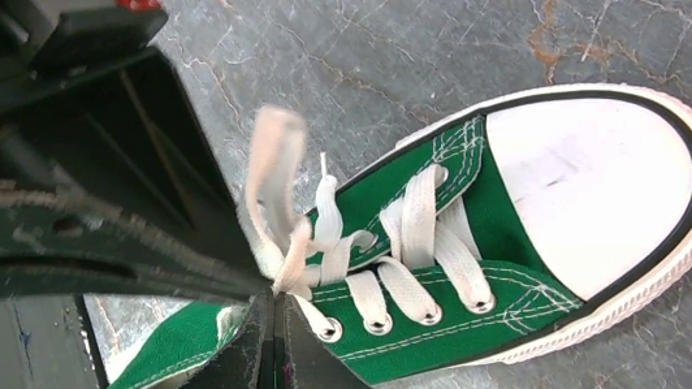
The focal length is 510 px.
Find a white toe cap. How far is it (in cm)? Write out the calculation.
Pixel: (596, 169)
Edge pixels: (566, 101), (640, 261)
Apparent span = sqrt((640 - 566)**2 + (261 - 101)**2) = 176 px
Actual span ~ 5.5 cm
Distance from the camera = focal length * actual span / apparent span = 510 * 5.5 / 176 = 15.9 cm
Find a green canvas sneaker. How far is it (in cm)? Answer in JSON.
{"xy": [524, 221], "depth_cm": 16.0}
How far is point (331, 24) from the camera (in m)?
0.249
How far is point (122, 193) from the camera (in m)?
0.123
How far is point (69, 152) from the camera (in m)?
0.115
